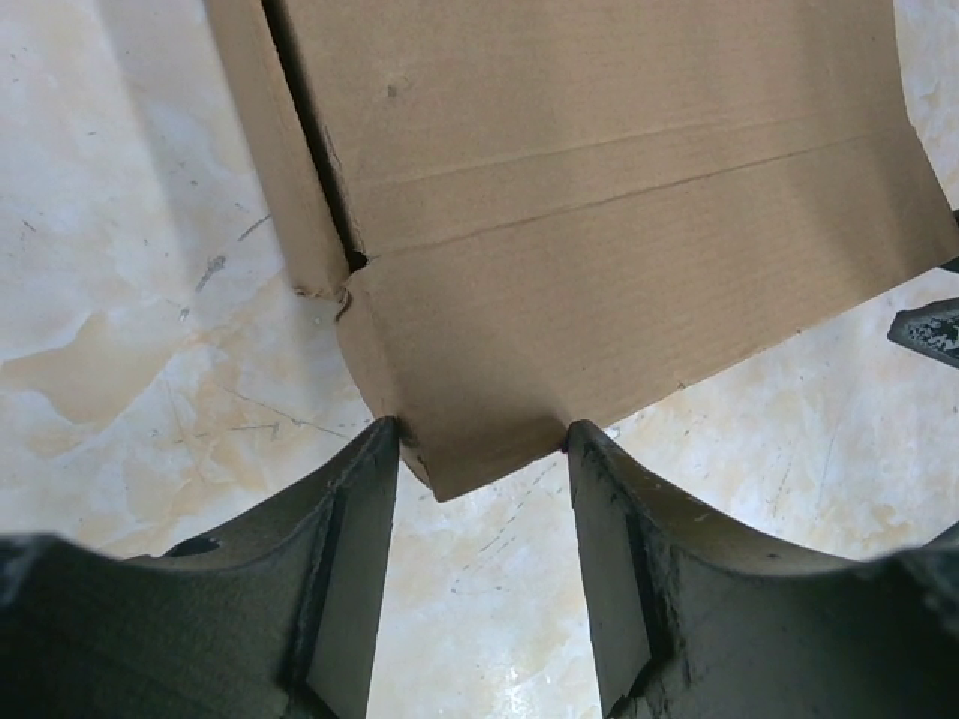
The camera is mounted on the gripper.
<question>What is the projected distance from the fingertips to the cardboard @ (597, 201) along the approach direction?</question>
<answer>6 centimeters</answer>
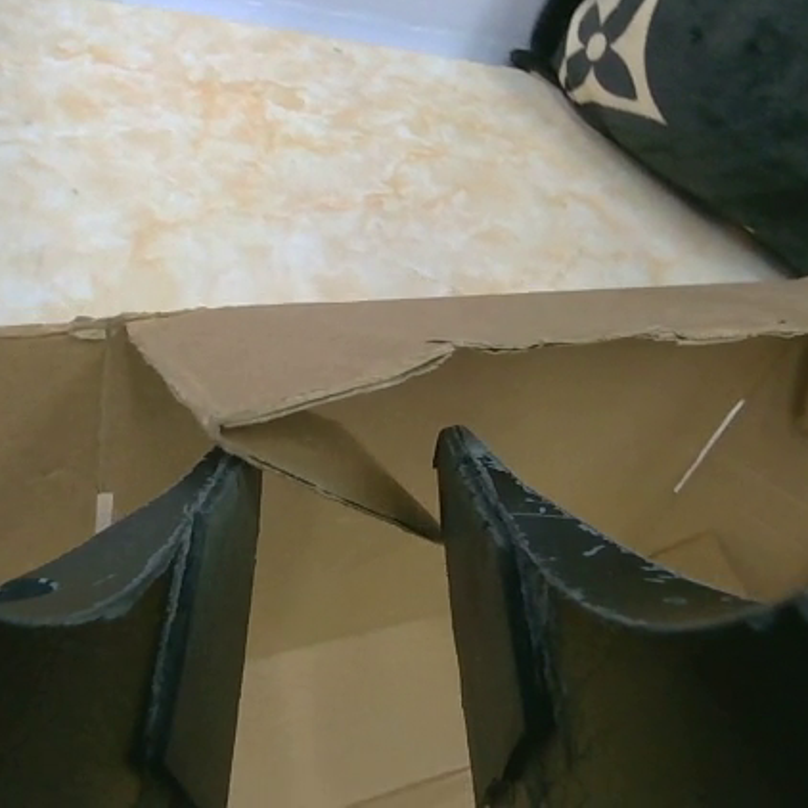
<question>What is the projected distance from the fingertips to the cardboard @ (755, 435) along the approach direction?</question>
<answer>9 centimeters</answer>
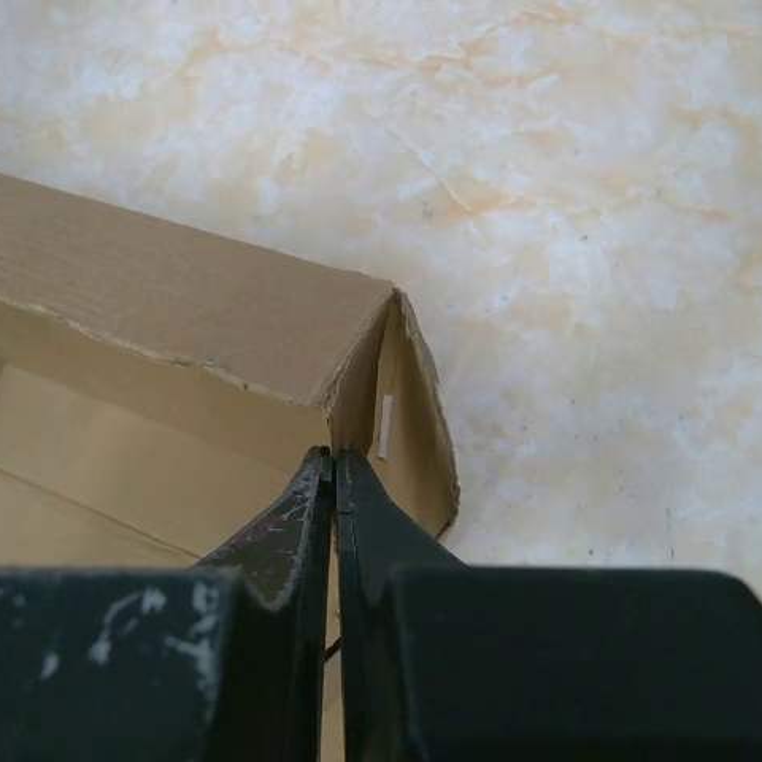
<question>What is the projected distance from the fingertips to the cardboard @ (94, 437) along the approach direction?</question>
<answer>13 centimeters</answer>
